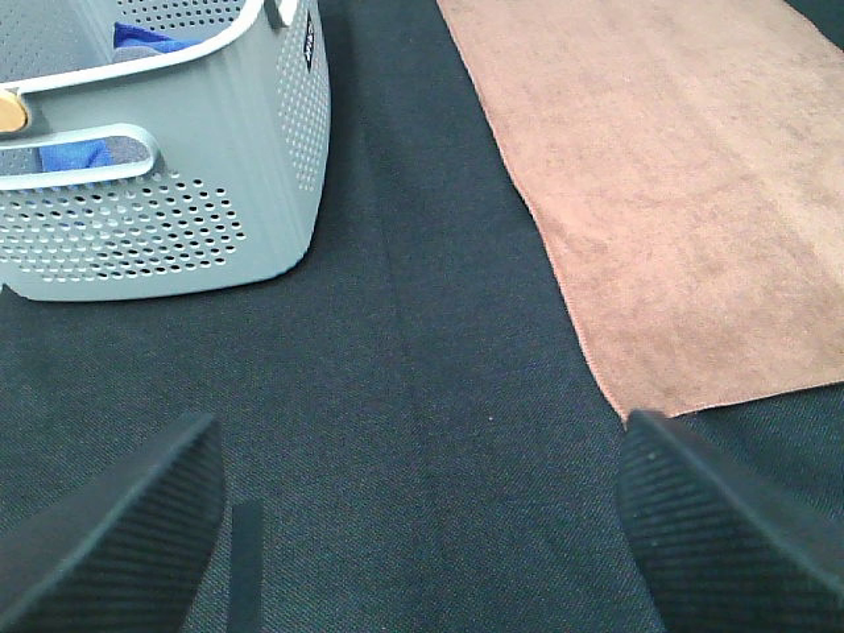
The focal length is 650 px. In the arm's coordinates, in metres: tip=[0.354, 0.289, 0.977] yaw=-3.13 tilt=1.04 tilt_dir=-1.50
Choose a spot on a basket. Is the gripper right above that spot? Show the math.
Basket: at (173, 198)
Spot straight below the gripper: below the picture
Offset right in the picture ≈ -0.166 m
Offset up in the picture ≈ 0.246 m
Picture right, in the arm's axes = (cos(yaw), sin(yaw)) = (cos(-3.13), sin(-3.13)) = (-1.000, -0.012)
Picture up, in the arm's axes = (-sin(yaw), cos(yaw)) = (0.012, -1.000)
Move = offset right × picture right + offset up × picture up = -0.166 × (-1.000, -0.012) + 0.246 × (0.012, -1.000) = (0.169, -0.244) m
Goal = tip + move = (0.354, 0.289) + (0.169, -0.244) = (0.523, 0.045) m
Length of the move = √(0.169² + (-0.244)²) = 0.297 m
Lined up (within 0.02 m)? 0.297 ≥ 0.02, so no
